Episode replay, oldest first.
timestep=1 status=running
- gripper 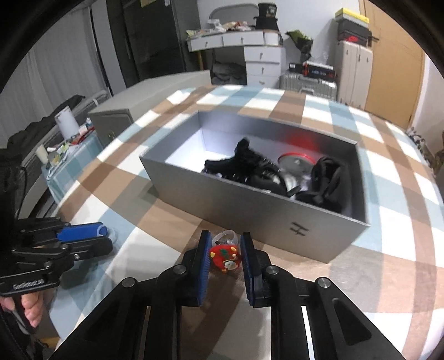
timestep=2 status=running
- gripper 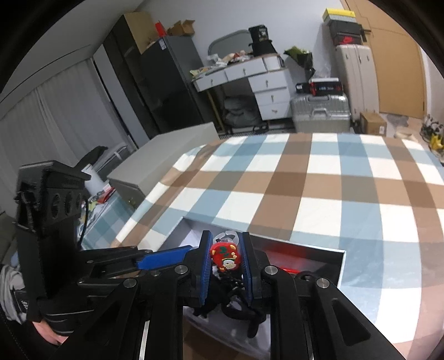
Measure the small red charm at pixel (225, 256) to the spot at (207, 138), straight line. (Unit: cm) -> 52.5 cm
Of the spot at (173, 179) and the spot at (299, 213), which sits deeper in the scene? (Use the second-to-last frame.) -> the spot at (173, 179)
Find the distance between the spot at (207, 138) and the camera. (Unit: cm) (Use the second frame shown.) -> 57.6 cm
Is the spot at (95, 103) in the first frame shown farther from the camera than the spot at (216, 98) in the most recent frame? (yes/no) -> no
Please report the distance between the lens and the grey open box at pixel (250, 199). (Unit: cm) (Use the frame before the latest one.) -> 10.7 cm
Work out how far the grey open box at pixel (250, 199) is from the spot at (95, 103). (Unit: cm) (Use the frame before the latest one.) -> 176.5 cm
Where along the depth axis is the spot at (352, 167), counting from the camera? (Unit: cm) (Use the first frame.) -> 12.3 cm
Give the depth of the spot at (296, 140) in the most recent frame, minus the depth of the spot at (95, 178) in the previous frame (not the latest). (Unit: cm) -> 14.9 cm
